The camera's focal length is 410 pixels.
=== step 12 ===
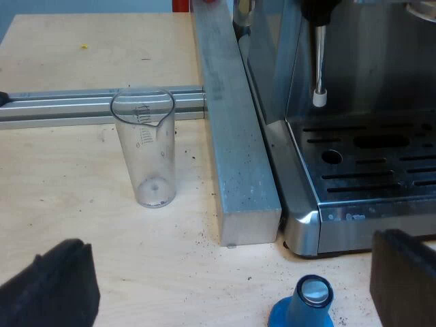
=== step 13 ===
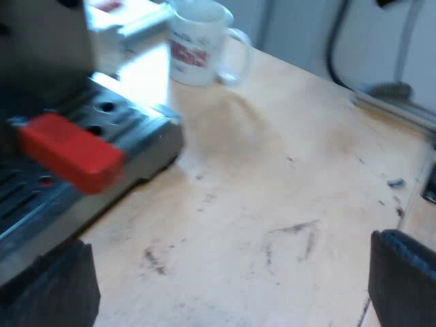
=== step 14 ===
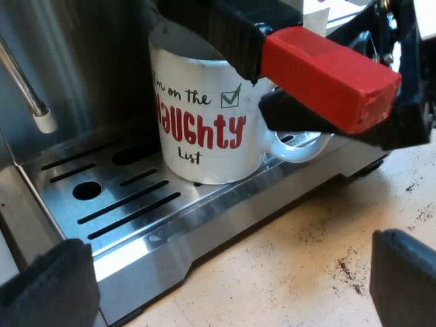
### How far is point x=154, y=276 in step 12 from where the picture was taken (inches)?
13.8

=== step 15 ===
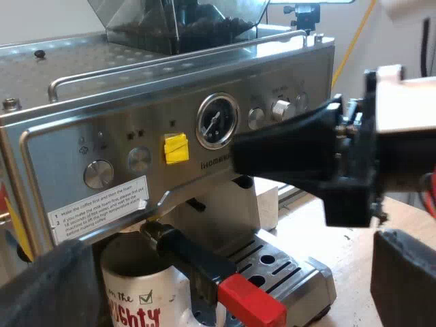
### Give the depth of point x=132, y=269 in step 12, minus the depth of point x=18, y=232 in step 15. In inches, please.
3.5

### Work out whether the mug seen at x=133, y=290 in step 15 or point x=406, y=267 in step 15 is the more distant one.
mug seen at x=133, y=290 in step 15

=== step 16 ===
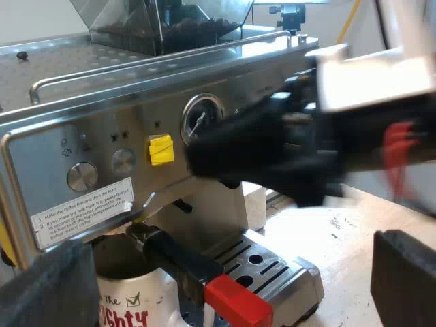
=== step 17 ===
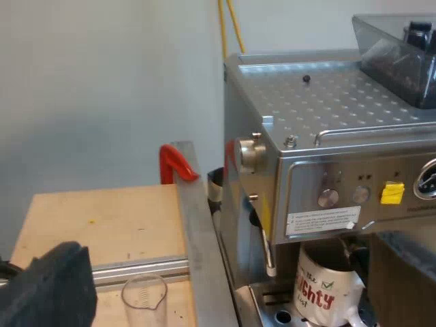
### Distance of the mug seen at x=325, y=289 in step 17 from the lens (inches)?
18.7

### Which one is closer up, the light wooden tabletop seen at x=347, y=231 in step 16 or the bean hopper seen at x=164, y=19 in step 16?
bean hopper

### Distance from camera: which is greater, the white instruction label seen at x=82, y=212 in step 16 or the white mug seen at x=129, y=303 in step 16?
white mug

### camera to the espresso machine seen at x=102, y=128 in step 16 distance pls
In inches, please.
10.5

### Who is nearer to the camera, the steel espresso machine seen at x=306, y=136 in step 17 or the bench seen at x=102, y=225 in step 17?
steel espresso machine

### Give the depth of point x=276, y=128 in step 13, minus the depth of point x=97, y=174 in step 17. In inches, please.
-30.4

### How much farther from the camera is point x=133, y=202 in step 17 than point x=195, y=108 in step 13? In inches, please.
9.4

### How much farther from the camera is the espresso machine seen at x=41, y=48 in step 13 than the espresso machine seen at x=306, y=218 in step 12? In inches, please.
2.3

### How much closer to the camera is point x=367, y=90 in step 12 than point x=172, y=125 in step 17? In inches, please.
34.6

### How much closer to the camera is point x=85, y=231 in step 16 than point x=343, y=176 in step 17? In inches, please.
3.0

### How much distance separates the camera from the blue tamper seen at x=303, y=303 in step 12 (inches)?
10.4

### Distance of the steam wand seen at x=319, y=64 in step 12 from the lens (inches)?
14.6

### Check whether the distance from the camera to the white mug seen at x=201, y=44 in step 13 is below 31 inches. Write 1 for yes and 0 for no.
1

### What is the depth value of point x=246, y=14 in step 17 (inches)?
46.3

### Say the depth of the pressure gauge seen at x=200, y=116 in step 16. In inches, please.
12.8

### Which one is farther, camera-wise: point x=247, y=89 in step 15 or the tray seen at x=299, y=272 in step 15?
tray seen at x=299, y=272 in step 15

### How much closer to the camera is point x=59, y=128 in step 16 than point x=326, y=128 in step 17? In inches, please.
4.8

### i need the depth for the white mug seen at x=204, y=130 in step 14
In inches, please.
10.1

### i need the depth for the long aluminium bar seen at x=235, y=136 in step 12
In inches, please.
15.9

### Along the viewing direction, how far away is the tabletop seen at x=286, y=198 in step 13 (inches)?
18.0

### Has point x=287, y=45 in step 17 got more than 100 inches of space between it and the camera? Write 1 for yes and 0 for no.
0

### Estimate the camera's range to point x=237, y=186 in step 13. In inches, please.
18.1

